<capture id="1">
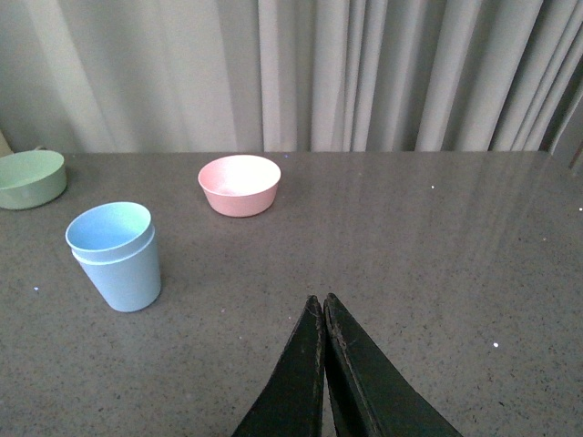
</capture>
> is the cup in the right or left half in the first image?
Left.
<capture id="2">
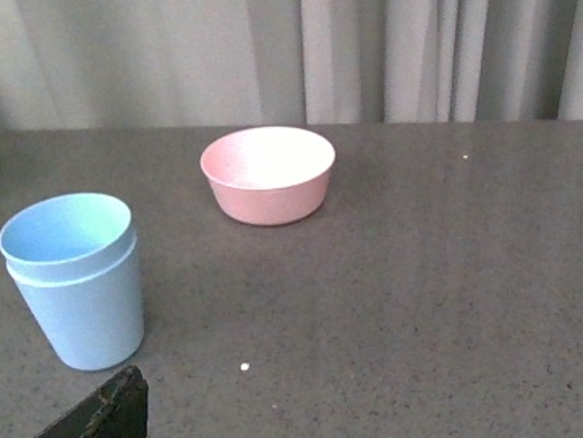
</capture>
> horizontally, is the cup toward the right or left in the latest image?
Left.
